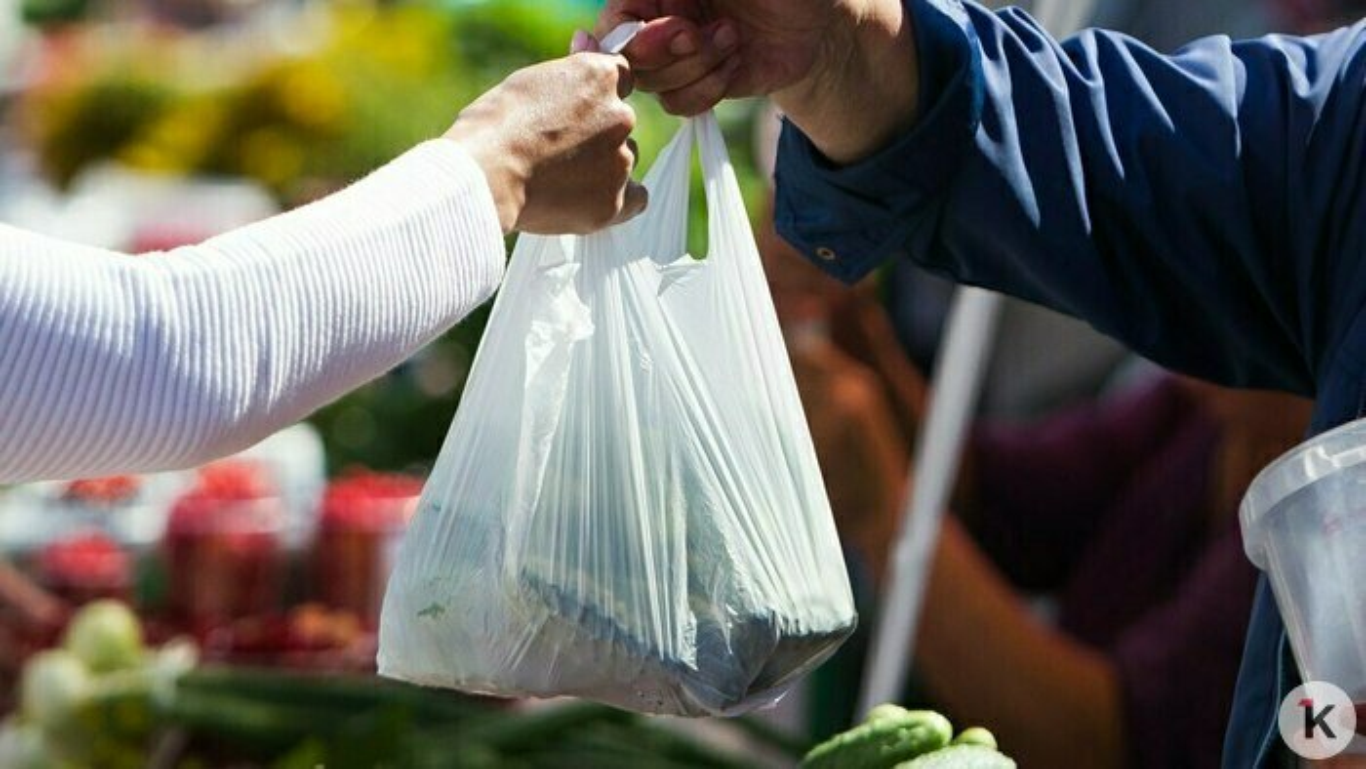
What's the minimum gripper opening that fits around the white plastic bag located at (625, 479)? Answer in a sentence.
In reality, the white plastic bag located at (625, 479) is 0.23 metres wide.
Tell me which of the white pole located at (929, 490) and the white plastic bag located at (625, 479) sits nearer to the lens. Answer in a sentence.
The nearer to the camera, of the white pole located at (929, 490) and the white plastic bag located at (625, 479), is the white plastic bag.
